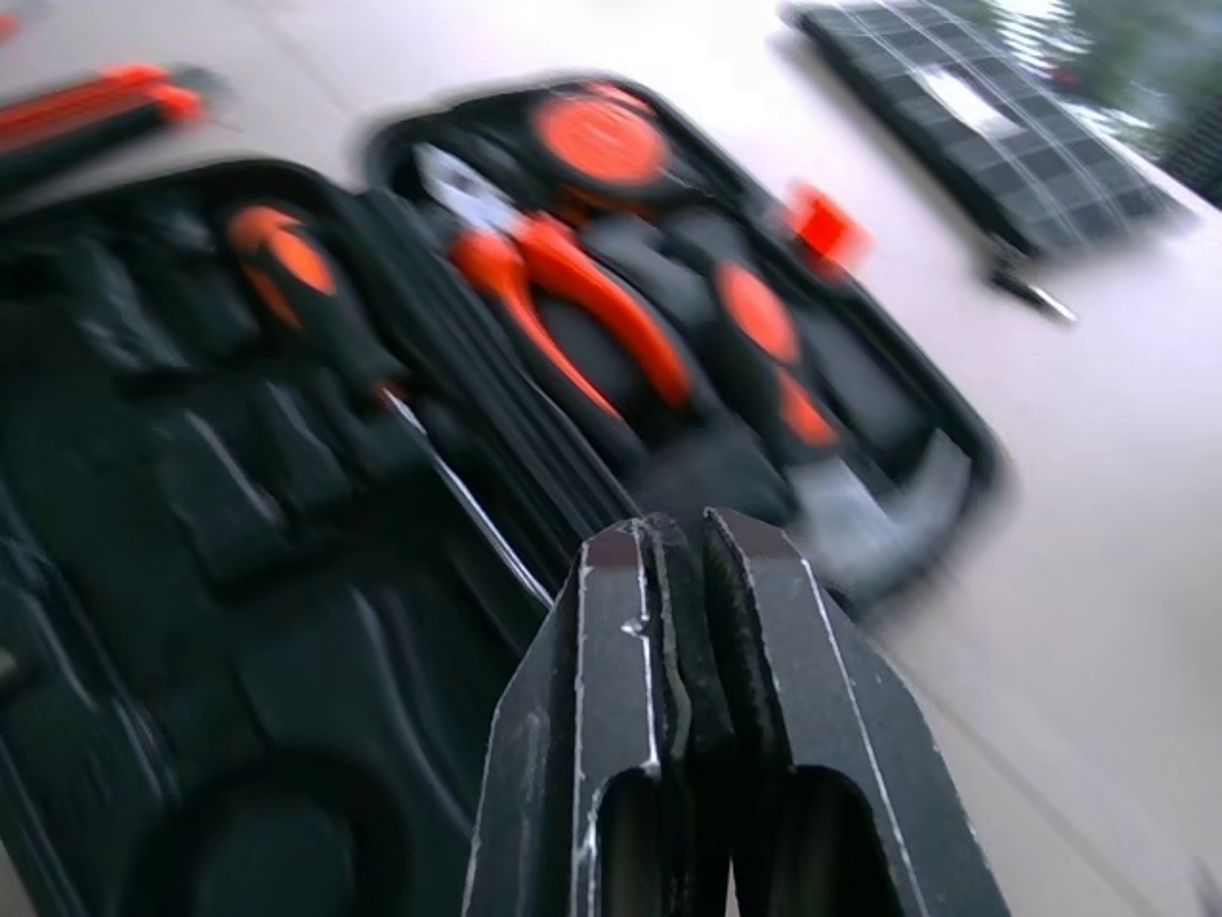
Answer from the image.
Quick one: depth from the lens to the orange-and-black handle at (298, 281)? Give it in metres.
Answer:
~0.241 metres
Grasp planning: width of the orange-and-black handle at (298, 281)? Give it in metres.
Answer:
~0.025 metres
